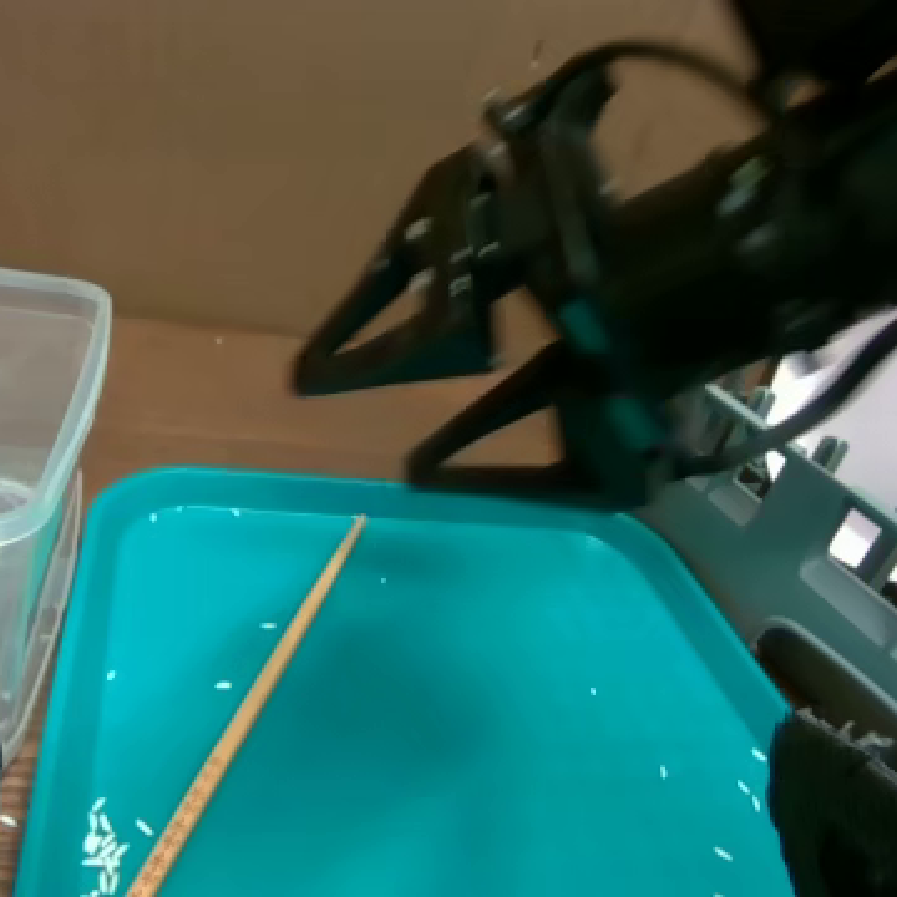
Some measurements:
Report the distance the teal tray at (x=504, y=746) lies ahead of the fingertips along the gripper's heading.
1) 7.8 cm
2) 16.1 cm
2)
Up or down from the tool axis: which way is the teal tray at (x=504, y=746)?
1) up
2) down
2)
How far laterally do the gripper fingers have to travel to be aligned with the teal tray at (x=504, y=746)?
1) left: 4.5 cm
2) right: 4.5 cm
2)
